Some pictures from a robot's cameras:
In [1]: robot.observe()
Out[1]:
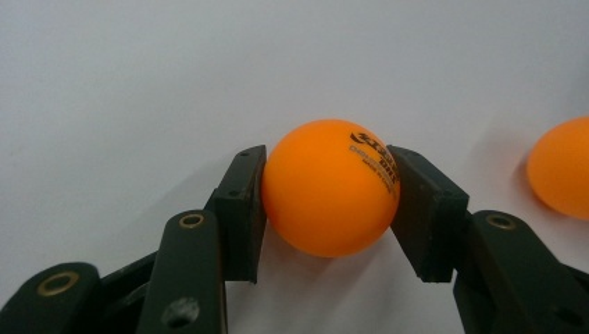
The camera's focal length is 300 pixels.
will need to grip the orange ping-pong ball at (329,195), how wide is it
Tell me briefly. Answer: Roughly 34 millimetres.
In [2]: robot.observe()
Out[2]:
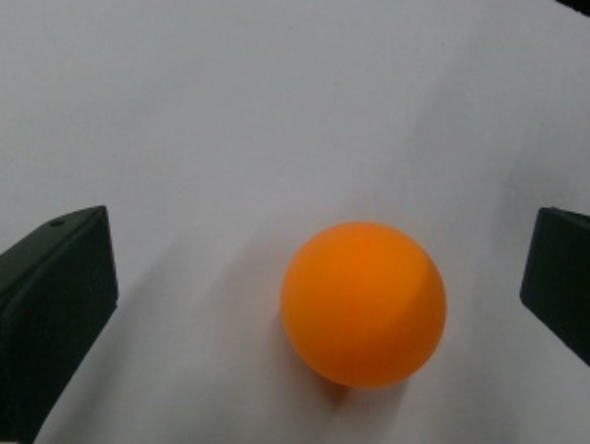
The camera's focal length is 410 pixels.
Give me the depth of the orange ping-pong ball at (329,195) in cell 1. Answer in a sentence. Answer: It's about 67 millimetres away.
